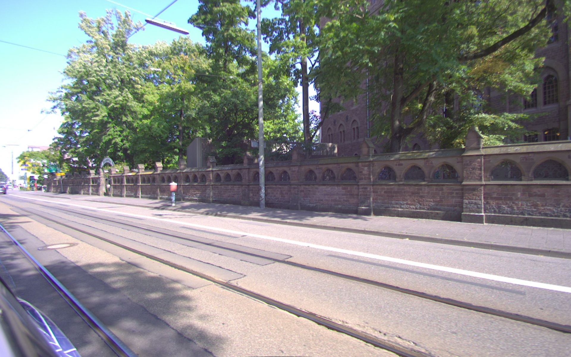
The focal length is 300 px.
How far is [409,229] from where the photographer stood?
8.21 meters

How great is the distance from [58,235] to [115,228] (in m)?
1.58

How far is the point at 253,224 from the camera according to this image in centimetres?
1065

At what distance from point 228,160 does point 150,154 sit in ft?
63.4

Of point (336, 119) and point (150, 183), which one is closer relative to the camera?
point (150, 183)

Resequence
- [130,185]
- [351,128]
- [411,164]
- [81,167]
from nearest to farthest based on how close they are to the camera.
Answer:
[411,164]
[130,185]
[351,128]
[81,167]

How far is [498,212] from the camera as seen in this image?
8514mm

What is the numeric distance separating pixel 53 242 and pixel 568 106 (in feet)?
89.5

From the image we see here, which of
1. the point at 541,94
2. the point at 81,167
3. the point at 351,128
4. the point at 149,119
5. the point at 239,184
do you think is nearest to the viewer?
the point at 239,184

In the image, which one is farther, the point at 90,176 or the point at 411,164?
the point at 90,176

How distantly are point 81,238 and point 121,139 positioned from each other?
96.8 feet

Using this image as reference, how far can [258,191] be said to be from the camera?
50.4 ft

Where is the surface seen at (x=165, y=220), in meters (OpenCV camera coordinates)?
(-4.57, 1.64, 11.73)

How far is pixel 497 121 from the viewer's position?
15279mm

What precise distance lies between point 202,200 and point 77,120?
2747 cm

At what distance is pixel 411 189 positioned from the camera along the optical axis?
1016 cm

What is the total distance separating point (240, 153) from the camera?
67.1ft

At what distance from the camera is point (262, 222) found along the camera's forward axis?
1127 centimetres

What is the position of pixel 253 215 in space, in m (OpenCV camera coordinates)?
(-1.17, 1.56, 12.63)

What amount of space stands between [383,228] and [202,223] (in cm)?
617

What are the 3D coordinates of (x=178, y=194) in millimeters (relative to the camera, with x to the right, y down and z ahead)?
(-7165, 1146, 20676)

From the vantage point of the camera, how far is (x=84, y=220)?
38.6 ft
